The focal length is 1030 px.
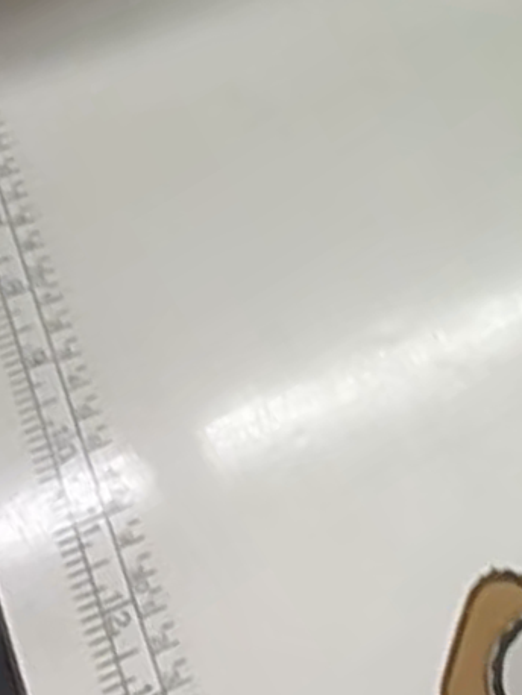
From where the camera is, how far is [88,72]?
35.7 cm

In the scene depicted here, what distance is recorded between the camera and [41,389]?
0.315 meters

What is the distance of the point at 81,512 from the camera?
11.84 inches

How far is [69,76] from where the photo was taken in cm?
35.6

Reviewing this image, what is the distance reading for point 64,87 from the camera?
35.5cm

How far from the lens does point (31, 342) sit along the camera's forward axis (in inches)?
12.62

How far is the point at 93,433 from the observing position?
30.9 cm

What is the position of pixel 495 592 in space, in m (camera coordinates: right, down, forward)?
(0.066, 0.069, 0.294)

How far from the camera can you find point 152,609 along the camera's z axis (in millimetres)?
291

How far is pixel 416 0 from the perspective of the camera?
36.8 cm
